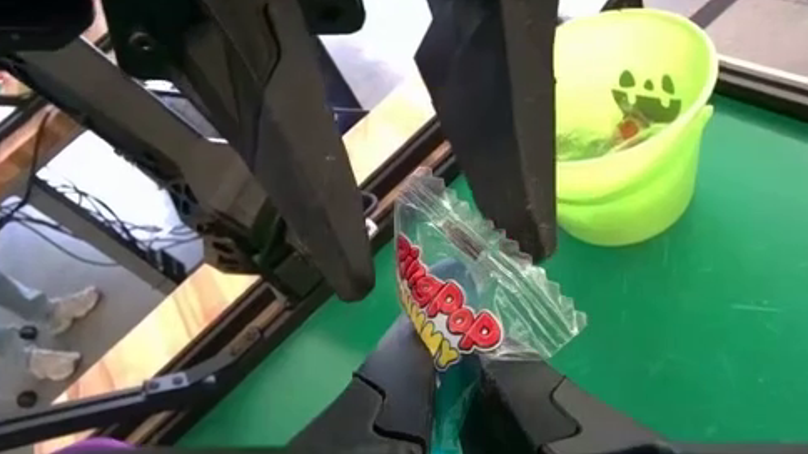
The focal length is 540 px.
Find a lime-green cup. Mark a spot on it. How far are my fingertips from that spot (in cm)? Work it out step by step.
Where the fingertips would meet: pixel (457, 341), depth ≈ 10.9 cm
Lime-green cup: pixel (633, 55), depth ≈ 40.5 cm
Ahead = object depth - fingertip depth = 40.5 - 10.9 = 29.6 cm
Right of the fingertips ≈ 16.1 cm
Down from the fingertips ≈ -16.4 cm
Straight-line distance = √(ahead² + right² + down²) = √(29.6² + 16.1² + (-16.4)²) = 37.5 cm
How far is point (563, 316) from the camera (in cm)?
9.2
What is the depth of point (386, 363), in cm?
7.9
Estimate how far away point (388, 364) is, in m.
0.079
